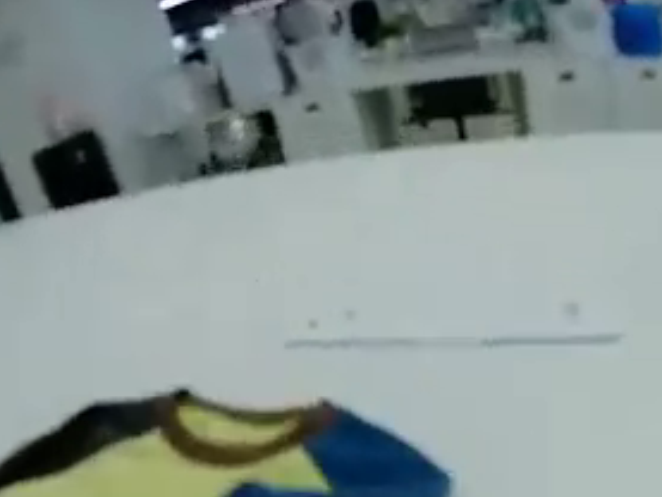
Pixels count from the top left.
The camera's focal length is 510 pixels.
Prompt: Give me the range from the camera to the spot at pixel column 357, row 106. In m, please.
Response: 2.276 metres

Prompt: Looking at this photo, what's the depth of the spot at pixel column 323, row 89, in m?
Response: 2.262 metres

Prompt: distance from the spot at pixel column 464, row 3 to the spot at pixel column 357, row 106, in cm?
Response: 433.9 centimetres

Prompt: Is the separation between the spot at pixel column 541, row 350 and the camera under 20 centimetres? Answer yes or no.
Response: no

